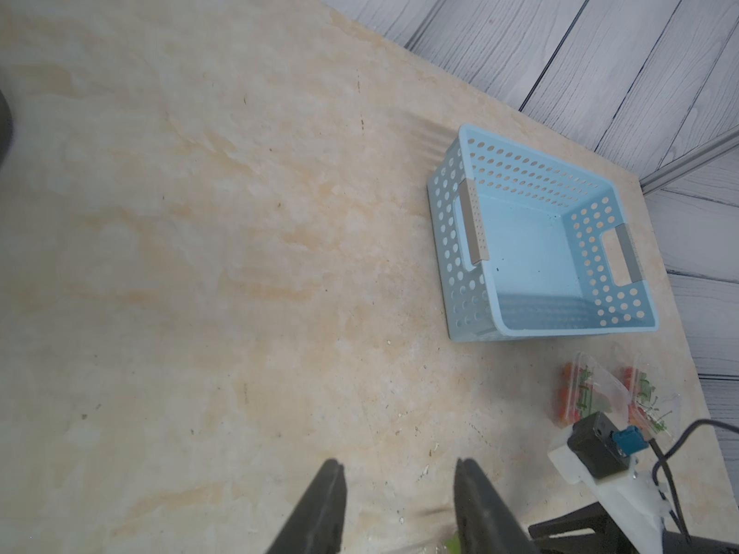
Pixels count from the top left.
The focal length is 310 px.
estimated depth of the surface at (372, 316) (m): 0.30
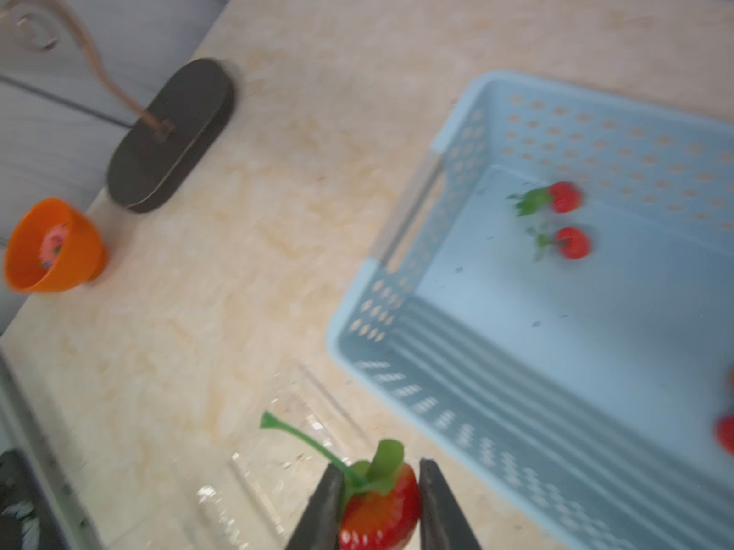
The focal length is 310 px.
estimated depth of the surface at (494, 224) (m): 0.26
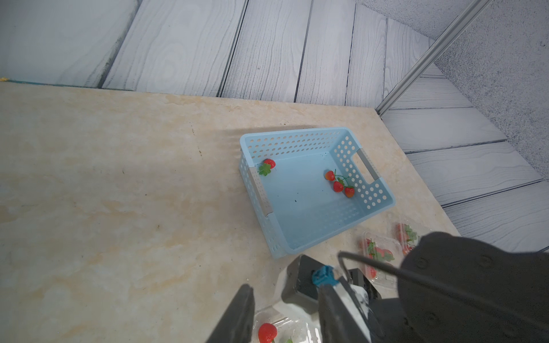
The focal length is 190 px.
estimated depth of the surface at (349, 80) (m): 0.63
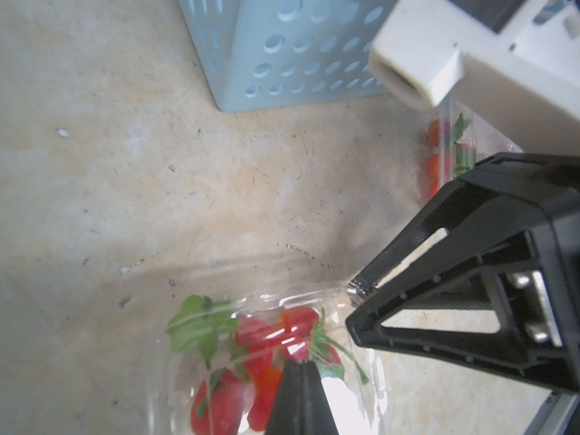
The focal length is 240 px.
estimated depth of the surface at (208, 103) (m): 0.14
